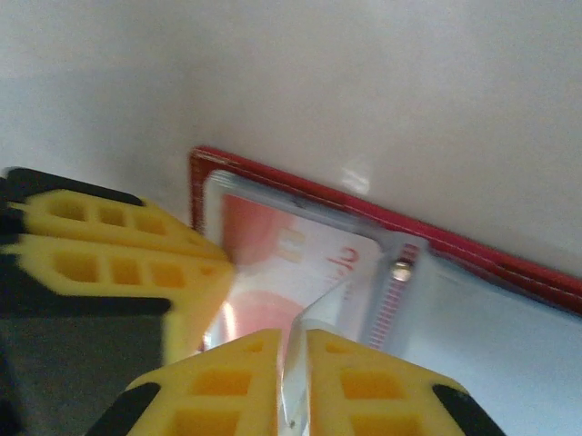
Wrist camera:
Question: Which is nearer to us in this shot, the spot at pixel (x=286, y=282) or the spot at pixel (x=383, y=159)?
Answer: spot at pixel (x=383, y=159)

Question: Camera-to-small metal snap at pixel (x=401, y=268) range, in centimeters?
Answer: 10.1

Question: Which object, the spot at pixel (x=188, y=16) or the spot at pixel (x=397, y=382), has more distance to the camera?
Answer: spot at pixel (x=188, y=16)

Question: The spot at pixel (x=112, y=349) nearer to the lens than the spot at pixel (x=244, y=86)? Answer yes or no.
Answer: Yes

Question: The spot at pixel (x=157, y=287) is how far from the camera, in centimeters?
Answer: 9.6

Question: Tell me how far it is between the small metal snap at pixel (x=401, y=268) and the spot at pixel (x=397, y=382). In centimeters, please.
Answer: 4.0

